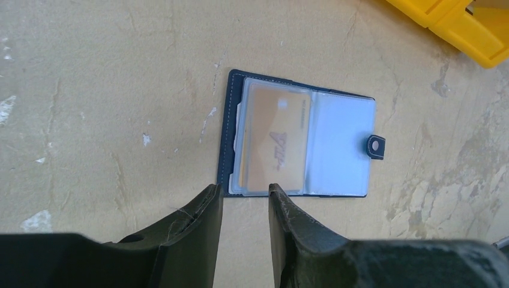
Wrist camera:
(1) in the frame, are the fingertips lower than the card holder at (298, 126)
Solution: Yes.
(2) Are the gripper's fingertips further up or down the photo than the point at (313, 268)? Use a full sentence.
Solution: The gripper's fingertips are further up in the photo.
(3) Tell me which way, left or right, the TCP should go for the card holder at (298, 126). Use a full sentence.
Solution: With respect to the fingers, the card holder at (298, 126) is located on the right.
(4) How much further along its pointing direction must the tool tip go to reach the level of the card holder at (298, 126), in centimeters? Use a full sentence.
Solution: The fingertips would draw level with the card holder at (298, 126) after a forward move of 8.5cm.
